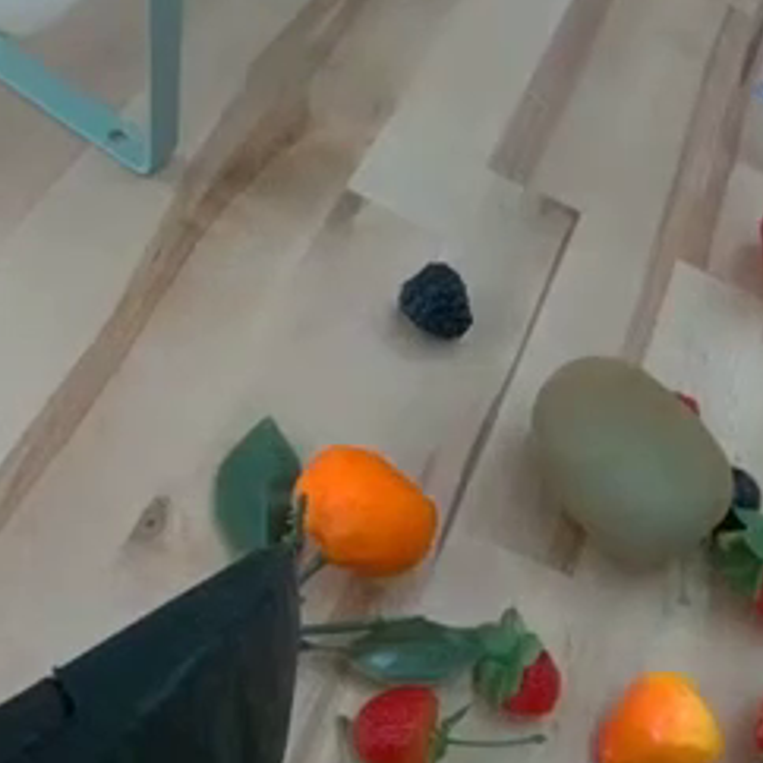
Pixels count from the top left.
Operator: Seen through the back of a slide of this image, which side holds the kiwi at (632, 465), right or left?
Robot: left
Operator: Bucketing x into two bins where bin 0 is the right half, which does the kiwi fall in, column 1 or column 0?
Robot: column 0
